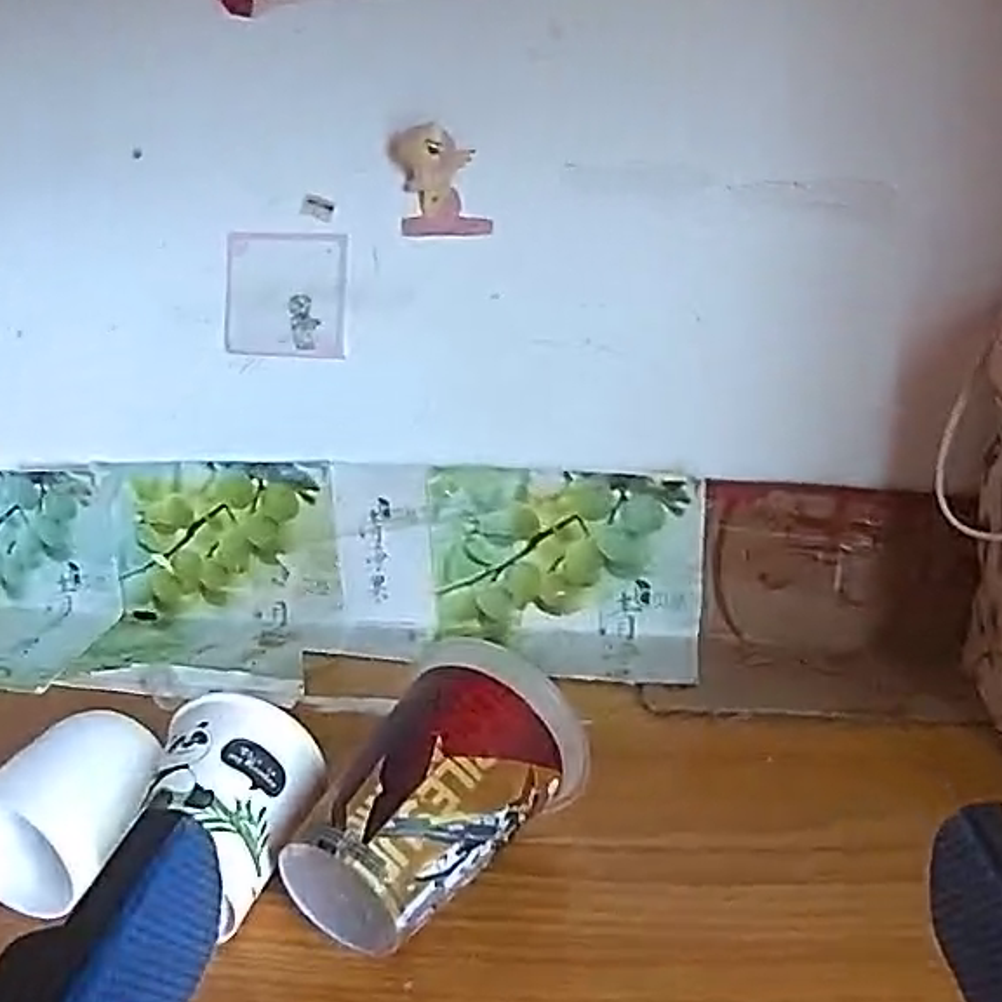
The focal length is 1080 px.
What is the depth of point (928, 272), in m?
0.557
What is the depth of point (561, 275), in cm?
57.4
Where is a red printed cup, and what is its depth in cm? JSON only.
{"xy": [480, 741], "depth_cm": 40.9}
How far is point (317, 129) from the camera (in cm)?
55.4
